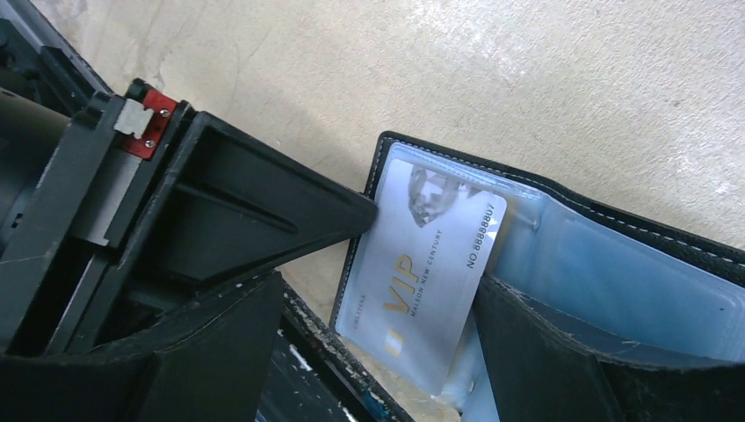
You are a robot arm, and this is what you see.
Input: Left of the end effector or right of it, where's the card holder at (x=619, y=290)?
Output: right
